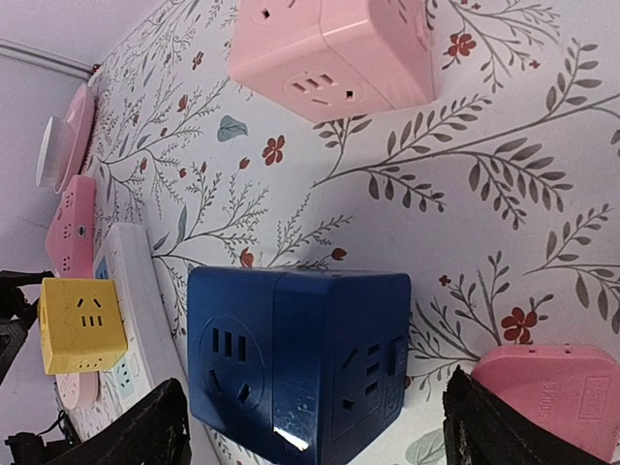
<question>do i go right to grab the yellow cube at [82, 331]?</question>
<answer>no</answer>
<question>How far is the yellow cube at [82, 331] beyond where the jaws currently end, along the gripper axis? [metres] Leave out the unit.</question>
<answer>0.073</answer>
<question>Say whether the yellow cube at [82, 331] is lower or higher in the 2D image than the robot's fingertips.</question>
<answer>higher</answer>
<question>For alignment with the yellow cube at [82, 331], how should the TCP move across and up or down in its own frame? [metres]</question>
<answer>left by 0.157, then down by 0.052</answer>
